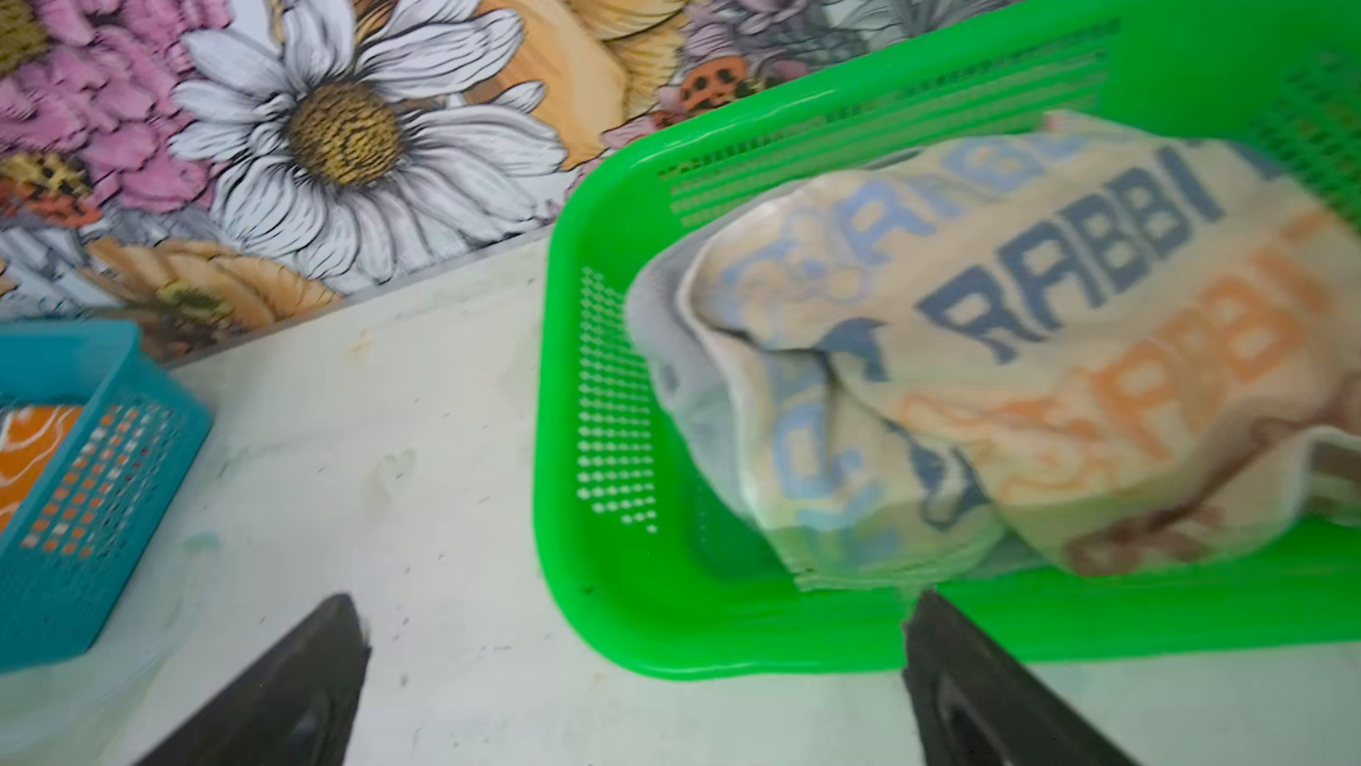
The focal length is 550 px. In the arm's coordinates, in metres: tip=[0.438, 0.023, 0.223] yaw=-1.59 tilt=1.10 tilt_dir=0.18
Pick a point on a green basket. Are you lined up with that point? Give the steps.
Green basket: at (712, 640)
Going straight down, the gripper lands at: (757, 663)
Offset right in the image ≈ -0.016 m
Offset up in the image ≈ 0.007 m
Image right, in the arm's axes = (cos(yaw), sin(yaw)) = (cos(-1.59), sin(-1.59)) = (-0.019, -1.000)
Image up, in the arm's axes = (-sin(yaw), cos(yaw)) = (1.000, -0.019)
Move = offset right × image right + offset up × image up = -0.016 × (-0.019, -1.000) + 0.007 × (1.000, -0.019) = (0.007, 0.016) m
Goal = tip + move = (0.438, 0.023) + (0.007, 0.016) = (0.445, 0.039) m
Distance to move = √(0.007² + 0.016²) = 0.017 m
Lined up (within 0.02 m)? 0.017 < 0.02, so yes
